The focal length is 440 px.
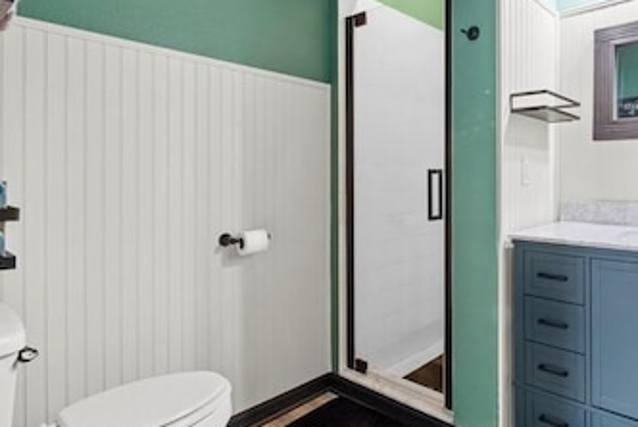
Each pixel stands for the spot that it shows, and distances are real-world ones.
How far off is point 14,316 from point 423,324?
2219 millimetres

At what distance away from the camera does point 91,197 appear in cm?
183

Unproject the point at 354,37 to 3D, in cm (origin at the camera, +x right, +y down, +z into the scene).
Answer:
(23, -98, 238)

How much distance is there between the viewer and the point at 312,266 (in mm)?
2485

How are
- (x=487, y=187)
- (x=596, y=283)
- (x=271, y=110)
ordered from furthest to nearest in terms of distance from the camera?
1. (x=271, y=110)
2. (x=487, y=187)
3. (x=596, y=283)

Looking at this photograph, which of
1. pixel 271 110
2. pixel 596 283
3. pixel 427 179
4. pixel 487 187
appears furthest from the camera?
pixel 427 179

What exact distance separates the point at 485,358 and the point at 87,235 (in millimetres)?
1589

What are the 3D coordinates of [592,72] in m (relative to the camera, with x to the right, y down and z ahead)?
(1.40, -0.72, 1.91)

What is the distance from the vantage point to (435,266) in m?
3.02

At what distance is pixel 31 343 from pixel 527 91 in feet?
6.79

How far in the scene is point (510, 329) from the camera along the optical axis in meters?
1.79

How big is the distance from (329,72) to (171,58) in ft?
2.76

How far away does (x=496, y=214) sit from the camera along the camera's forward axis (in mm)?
1714

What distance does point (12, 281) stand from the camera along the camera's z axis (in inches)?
67.7

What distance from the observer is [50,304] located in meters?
1.78

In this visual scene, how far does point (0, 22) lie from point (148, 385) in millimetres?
1200

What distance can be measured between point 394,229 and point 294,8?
1376 millimetres

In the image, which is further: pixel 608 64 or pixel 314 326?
pixel 314 326

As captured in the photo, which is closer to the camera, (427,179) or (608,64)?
(608,64)

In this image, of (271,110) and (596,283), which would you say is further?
(271,110)

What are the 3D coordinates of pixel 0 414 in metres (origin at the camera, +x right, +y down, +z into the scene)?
(-0.68, 0.44, 1.27)

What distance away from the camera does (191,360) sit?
2.10 meters

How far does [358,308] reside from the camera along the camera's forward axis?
8.37 feet
